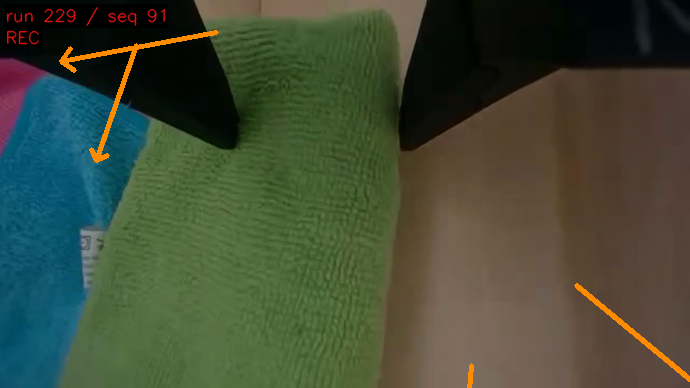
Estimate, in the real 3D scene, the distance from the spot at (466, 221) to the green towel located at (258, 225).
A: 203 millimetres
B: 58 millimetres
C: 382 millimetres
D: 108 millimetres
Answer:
B
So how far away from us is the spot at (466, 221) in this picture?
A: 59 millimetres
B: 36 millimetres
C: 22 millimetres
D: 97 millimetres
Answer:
D
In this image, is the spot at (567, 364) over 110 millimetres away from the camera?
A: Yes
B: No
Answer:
B
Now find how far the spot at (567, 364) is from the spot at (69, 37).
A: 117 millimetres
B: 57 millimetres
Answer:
A
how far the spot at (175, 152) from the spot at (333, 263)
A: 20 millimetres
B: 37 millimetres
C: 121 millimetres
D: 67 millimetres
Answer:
D
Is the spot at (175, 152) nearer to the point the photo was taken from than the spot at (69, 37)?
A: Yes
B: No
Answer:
B
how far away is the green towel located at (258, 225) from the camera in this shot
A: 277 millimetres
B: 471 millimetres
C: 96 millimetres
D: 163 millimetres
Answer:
C
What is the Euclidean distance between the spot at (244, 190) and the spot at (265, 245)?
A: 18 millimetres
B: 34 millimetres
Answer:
A
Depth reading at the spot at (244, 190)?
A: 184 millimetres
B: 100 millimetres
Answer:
B
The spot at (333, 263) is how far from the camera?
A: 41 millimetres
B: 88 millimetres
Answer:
B
